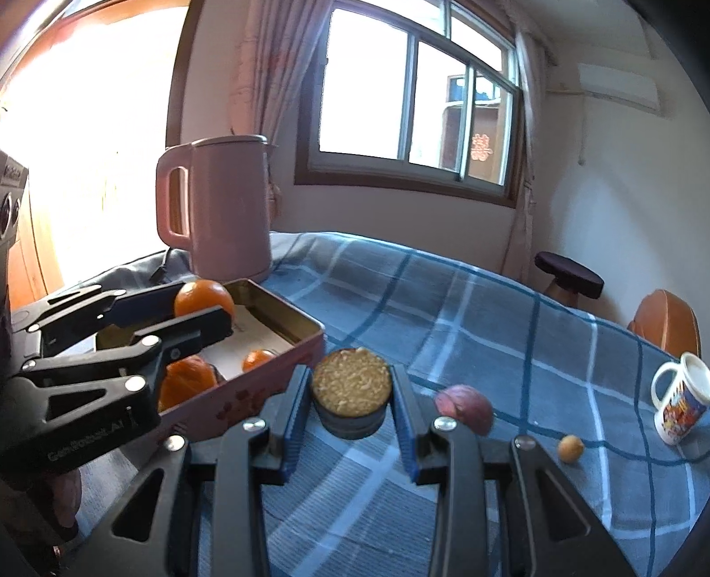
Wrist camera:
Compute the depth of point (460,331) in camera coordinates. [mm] 314 mm
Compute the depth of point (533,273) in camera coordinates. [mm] 2066 mm
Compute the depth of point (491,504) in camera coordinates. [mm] 129 mm
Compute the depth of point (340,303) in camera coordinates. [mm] 369 mm
